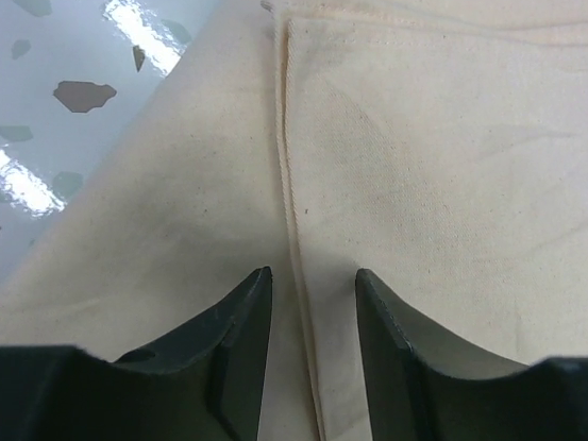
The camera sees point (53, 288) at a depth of 13 centimeters.
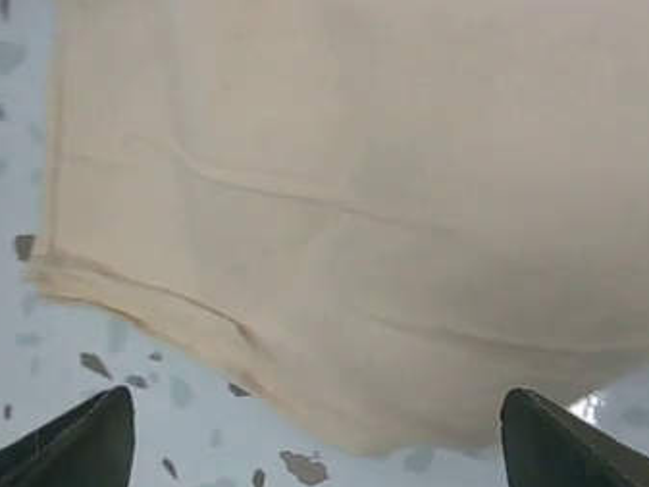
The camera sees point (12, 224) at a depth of 34 centimeters.
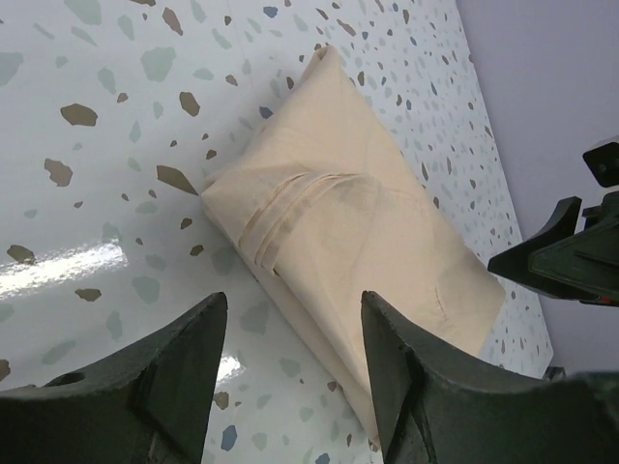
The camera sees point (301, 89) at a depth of 26 centimeters.
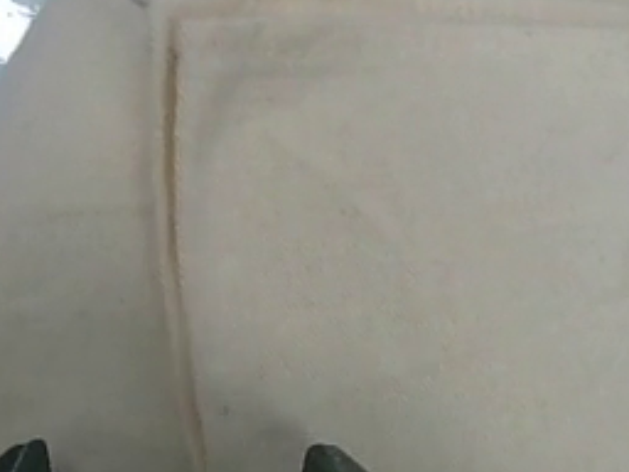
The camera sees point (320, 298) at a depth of 18 centimeters.
